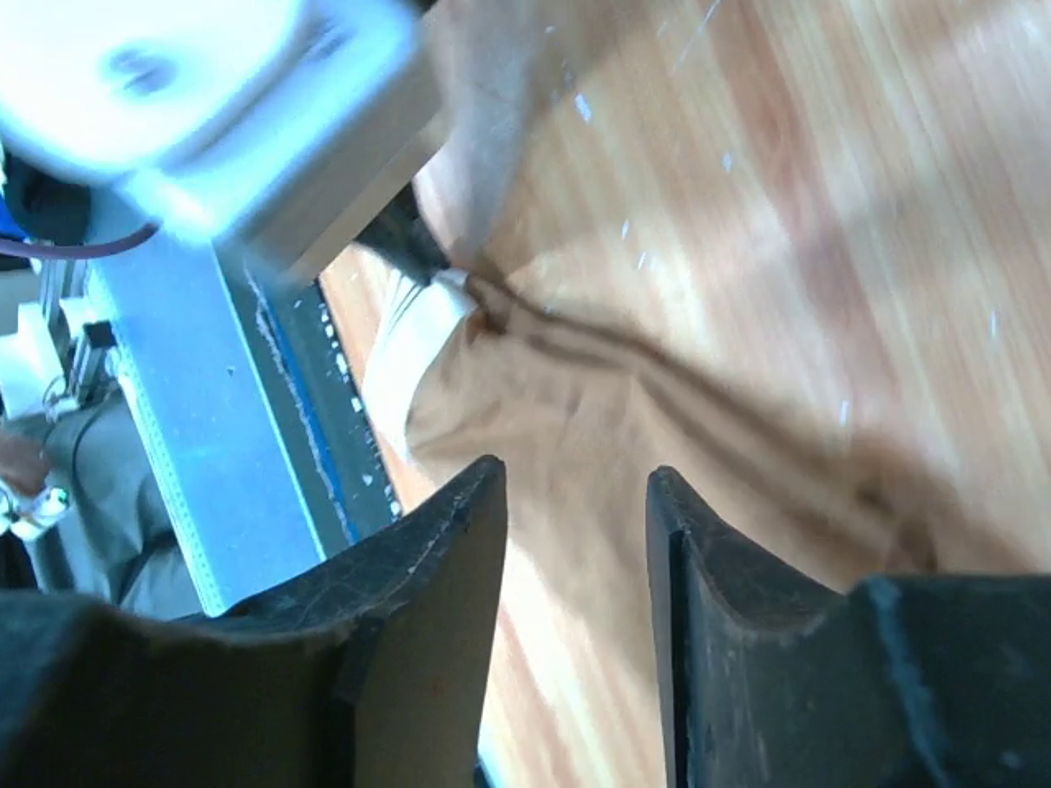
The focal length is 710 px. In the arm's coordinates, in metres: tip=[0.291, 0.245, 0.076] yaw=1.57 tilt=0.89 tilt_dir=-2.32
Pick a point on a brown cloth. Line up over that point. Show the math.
Brown cloth: at (554, 394)
Going straight down, the gripper lands at: (741, 399)
Error right in the image ≈ -0.068 m
Error up in the image ≈ -0.012 m
Image right, in the arm's axes = (cos(yaw), sin(yaw)) = (cos(1.57), sin(1.57)) = (0.001, 1.000)
Image up, in the arm's axes = (-sin(yaw), cos(yaw)) = (-1.000, 0.001)
Move = error right × image right + error up × image up = -0.068 × (0.001, 1.000) + (-0.012) × (-1.000, 0.001) = (0.012, -0.068) m
New position = tip + move = (0.291, 0.245) + (0.012, -0.068) = (0.303, 0.177) m
Distance to move = √(0.012² + (-0.068)²) = 0.069 m
Already lined up (within 0.02 m)? 0.069 ≥ 0.02, so no
